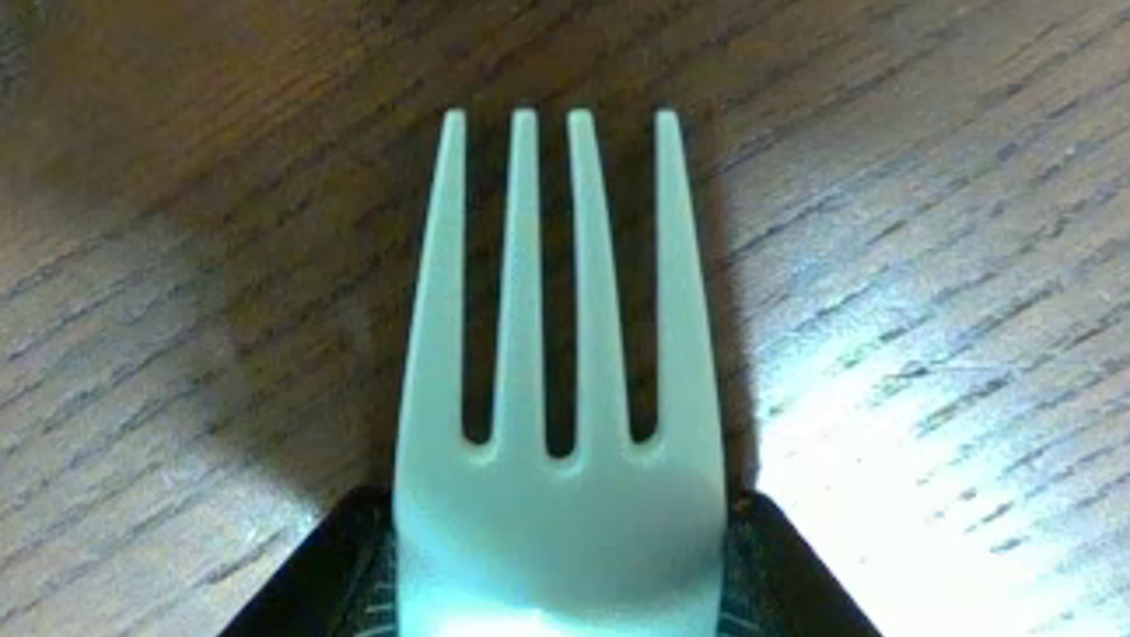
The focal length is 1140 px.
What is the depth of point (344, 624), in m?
0.079
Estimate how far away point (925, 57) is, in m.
0.082
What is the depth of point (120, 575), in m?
0.100
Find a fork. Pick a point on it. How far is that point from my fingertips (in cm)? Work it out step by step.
Where the fingertips would meet: pixel (546, 579), depth ~ 9.5 cm
Fork: pixel (554, 547), depth ~ 8.4 cm
Ahead = object depth - fingertip depth = 8.4 - 9.5 = -1.1 cm
Right of the fingertips ~ 0.1 cm
Down from the fingertips ~ -0.6 cm
Straight-line distance = sqrt(ahead**2 + right**2 + down**2) = sqrt((-1.1)**2 + 0.1**2 + (-0.6)**2) = 1.3 cm
